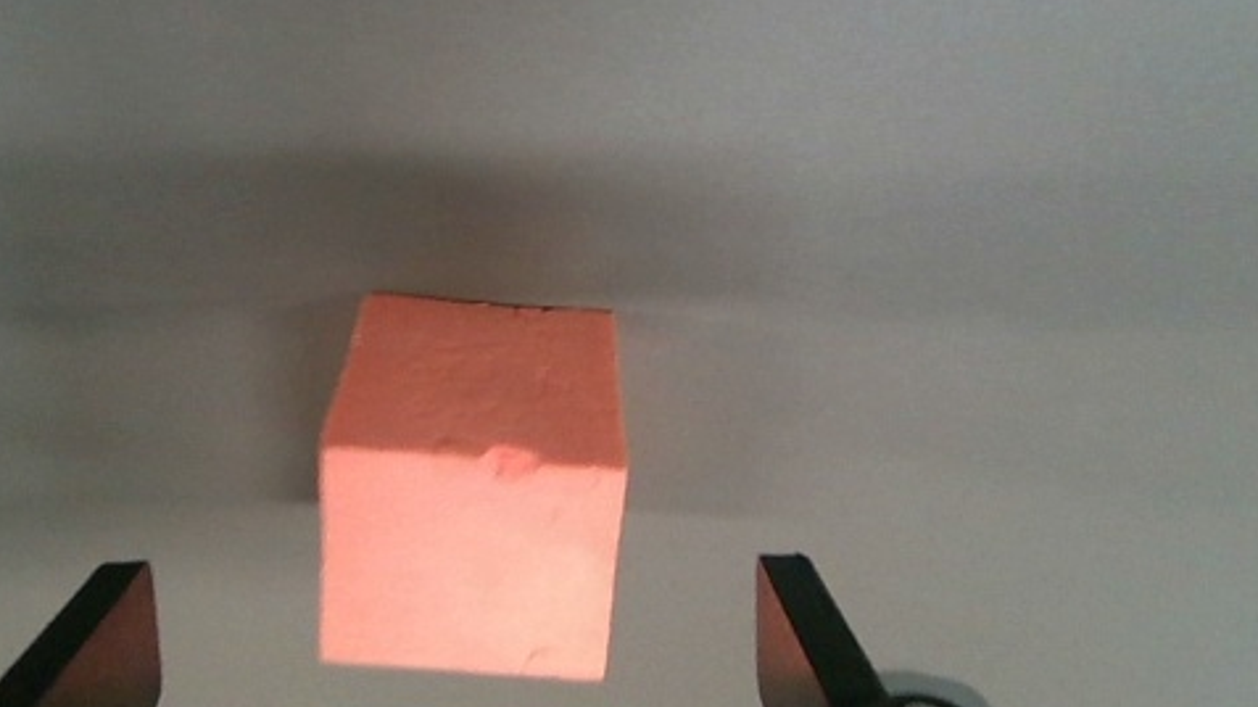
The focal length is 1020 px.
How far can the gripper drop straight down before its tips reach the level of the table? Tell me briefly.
The tool tip's height over the table is 9.0 cm.
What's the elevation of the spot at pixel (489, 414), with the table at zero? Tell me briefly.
Measured up from the table, the spot at pixel (489, 414) is at 3.9 cm.
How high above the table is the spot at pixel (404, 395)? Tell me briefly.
The spot at pixel (404, 395) is 3.5 cm above the table.
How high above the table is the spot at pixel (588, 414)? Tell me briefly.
Relative to the table, the height of the spot at pixel (588, 414) is 3.6 cm.
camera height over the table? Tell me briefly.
The camera is 21.2 cm above the table.
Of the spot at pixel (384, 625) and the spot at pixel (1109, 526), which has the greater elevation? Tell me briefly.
The one that's higher is the spot at pixel (384, 625).
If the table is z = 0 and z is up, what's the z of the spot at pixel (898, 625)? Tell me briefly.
Measured up from the table, the spot at pixel (898, 625) is at 0.0 cm.
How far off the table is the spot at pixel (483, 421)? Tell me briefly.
Relative to the table, the height of the spot at pixel (483, 421) is 4.1 cm.
